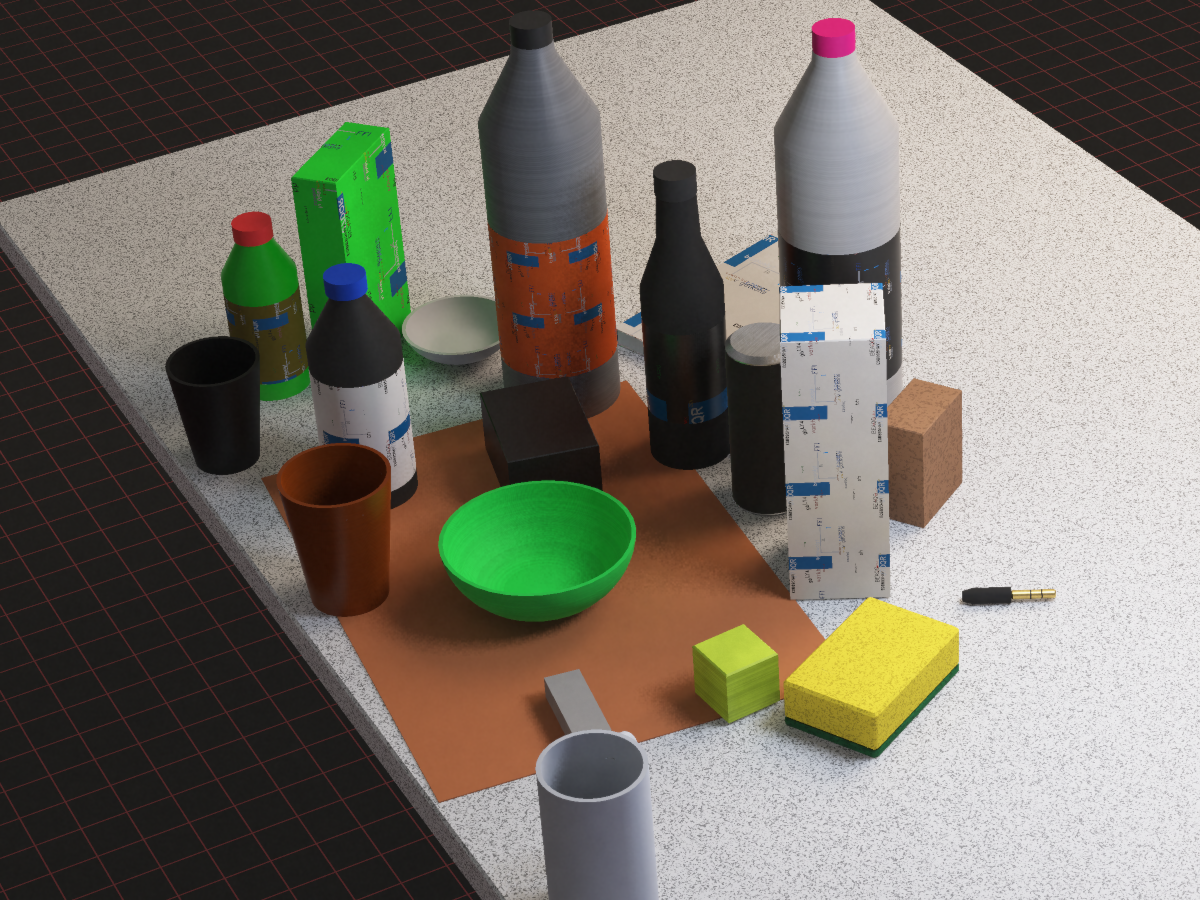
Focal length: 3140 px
Prompt: What's the camera depth reading for the bottle at pixel (x=683, y=330)? No need to be exact.
Response: ~2.2 metres.

Prompt: Pick the nearer of the point at (x=790, y=527) and the point at (x=52, y=393).
Response: The point at (x=790, y=527).

Prompt: Give me the depth of the point at (x=974, y=785). No need to be exact.
Response: ~2.0 metres.

Prompt: Need depth of the bowl at pixel (x=538, y=548) from the camera. No need to be exact.
Response: ~2.2 metres.

Prompt: Compute the depth of the block at pixel (x=574, y=703) in camera coordinates. No need to be exact.
Response: ~2.0 metres.

